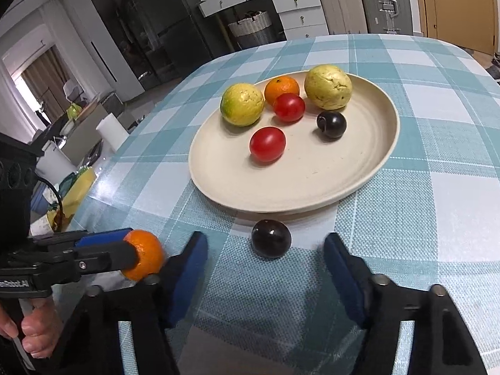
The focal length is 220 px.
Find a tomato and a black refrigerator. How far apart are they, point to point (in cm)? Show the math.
Tomato: at (267, 144), depth ≈ 17.1 cm
Black refrigerator: at (167, 13), depth ≈ 137.6 cm
Gap across the image ≈ 178.0 cm
Depth gap = 137.6 − 17.1 = 120.5 cm
Distance = √(gap across the image² + depth gap²) = √(178.0² + 120.5²) = 215.0 cm
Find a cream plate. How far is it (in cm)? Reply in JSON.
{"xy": [316, 172], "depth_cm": 16.7}
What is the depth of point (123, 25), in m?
1.592
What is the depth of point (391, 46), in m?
0.294
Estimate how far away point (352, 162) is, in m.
0.161
